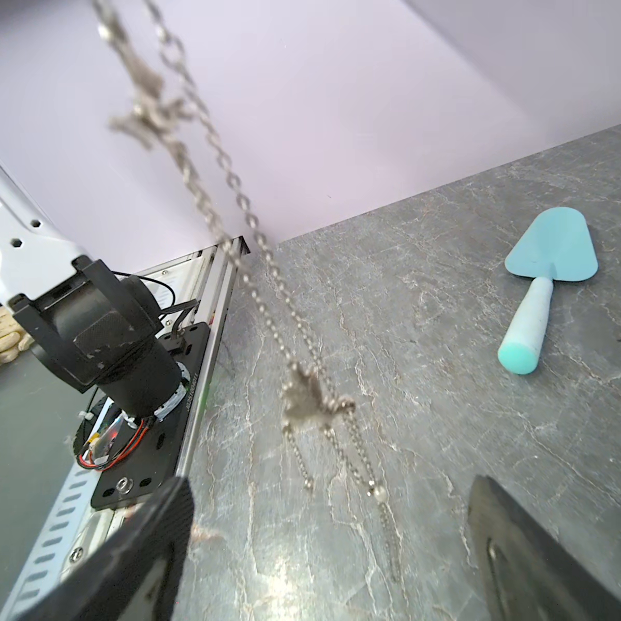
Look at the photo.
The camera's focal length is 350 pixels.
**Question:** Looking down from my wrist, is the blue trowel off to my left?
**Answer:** No.

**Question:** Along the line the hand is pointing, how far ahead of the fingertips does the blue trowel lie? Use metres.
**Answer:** 0.252 m.

